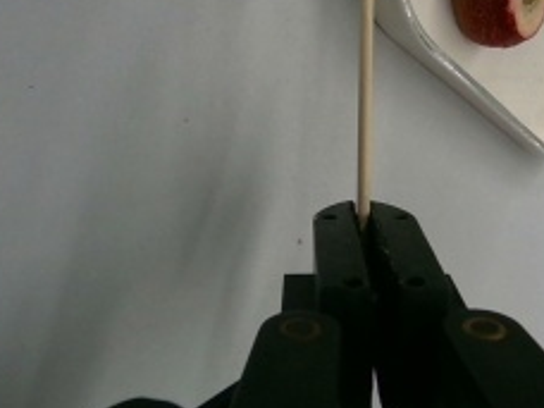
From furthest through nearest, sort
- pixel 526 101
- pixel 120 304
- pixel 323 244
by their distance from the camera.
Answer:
1. pixel 526 101
2. pixel 120 304
3. pixel 323 244

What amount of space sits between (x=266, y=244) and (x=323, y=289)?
0.054m

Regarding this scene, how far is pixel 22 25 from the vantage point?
0.299 ft

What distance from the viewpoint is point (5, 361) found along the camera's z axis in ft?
0.317

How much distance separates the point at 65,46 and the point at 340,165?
0.240 feet

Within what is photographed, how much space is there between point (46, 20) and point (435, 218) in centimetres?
12.7

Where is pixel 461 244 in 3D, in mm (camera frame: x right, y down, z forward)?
(69, 15, 183)

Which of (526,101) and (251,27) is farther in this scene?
(526,101)

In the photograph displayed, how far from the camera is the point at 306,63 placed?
12.9 cm

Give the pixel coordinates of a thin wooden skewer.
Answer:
(363, 70)

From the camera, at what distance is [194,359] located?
0.121 m

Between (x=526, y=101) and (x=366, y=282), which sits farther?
(x=526, y=101)

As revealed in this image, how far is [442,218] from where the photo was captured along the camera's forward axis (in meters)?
0.174

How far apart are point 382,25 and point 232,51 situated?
0.149 ft

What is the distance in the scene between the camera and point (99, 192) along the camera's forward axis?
103 mm

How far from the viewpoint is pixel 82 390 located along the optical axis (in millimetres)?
106

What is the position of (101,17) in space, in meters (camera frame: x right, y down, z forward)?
(-0.031, -0.034, 0.098)

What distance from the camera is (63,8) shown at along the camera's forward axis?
0.094m
